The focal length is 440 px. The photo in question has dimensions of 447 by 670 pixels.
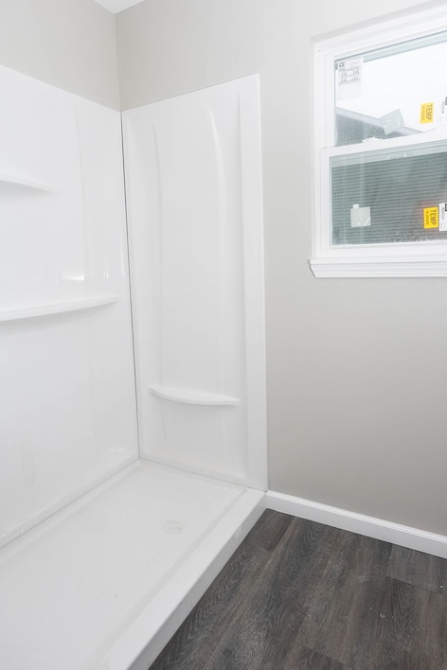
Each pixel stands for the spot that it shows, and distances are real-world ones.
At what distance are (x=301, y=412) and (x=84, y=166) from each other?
1.51m

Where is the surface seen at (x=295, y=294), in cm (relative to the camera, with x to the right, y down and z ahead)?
(31, -18, 193)

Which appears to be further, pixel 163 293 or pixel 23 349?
pixel 163 293

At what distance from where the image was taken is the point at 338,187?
1818mm

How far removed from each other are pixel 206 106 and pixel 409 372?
4.70ft

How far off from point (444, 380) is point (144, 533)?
1.33 m

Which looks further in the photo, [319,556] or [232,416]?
[232,416]

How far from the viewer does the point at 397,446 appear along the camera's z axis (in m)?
1.84

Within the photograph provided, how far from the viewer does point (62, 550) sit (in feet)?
5.79

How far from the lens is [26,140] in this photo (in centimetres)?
171

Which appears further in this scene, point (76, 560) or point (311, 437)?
point (311, 437)

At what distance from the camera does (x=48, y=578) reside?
63.8 inches

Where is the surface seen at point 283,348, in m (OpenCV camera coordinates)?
(0.27, 0.06, 2.01)

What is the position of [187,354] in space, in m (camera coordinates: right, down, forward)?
(-0.19, 0.09, 2.24)

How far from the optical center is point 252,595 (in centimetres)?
165

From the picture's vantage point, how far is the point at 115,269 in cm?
222

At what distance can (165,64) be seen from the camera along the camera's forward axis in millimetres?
2011

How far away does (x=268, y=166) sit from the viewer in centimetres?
186

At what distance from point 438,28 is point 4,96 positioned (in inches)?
64.7

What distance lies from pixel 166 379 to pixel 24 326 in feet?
2.63

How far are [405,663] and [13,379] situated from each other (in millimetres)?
1621
